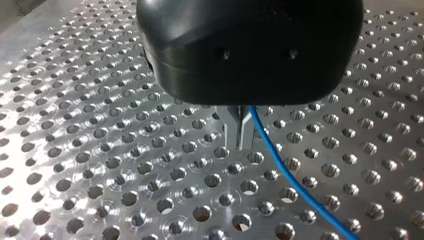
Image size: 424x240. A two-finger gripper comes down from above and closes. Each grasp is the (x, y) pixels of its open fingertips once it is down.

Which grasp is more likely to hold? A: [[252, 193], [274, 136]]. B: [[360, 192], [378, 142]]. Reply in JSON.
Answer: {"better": "A", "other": "misses"}

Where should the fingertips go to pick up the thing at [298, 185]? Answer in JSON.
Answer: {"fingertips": [[265, 186], [293, 153]]}

